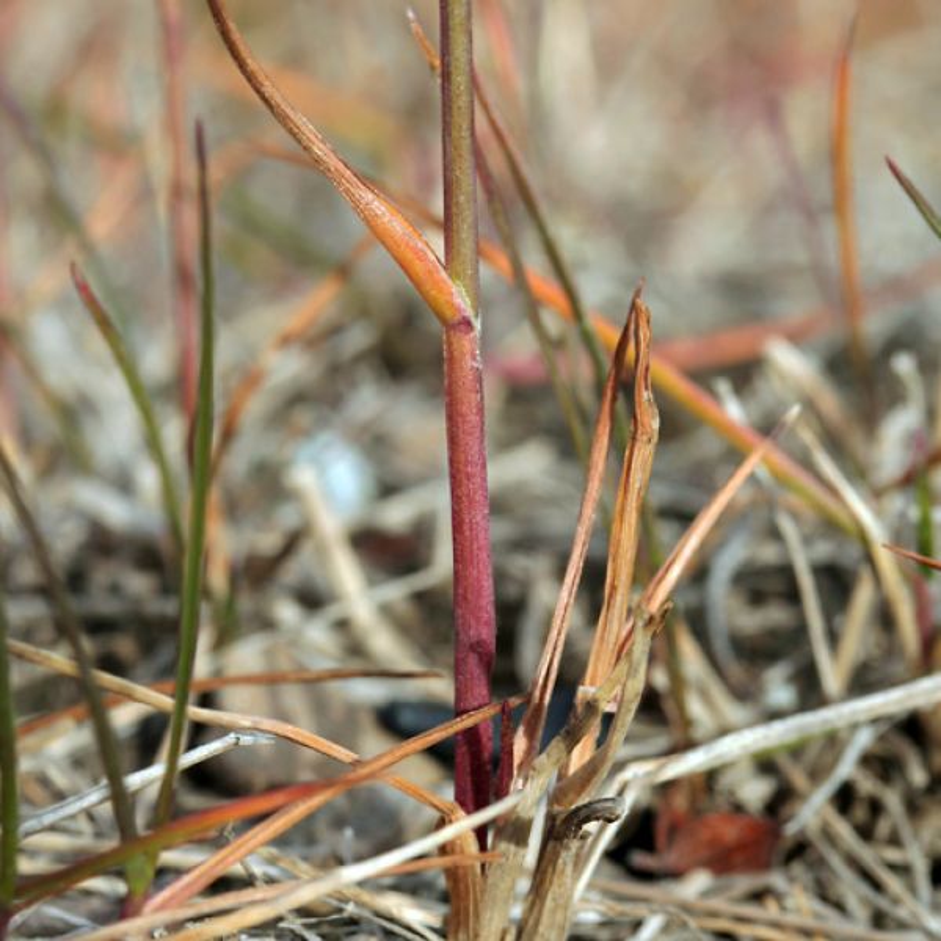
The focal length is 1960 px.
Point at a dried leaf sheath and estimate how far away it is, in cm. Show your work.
Position in the image: (571, 568)
Edge pixels: (521, 772), (628, 320)
Span in the image = √((628 - 521)² + (772 - 320)²) = 464 px
True span ≈ 2.4 cm
Distance from the camera = focal length · true span / span in the image = 1960 · 2.4 / 464 = 10.1 cm
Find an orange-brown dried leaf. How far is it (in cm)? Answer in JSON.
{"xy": [714, 846], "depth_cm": 11.9}
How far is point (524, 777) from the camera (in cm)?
9.9
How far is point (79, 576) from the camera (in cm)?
15.5
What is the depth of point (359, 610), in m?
0.144
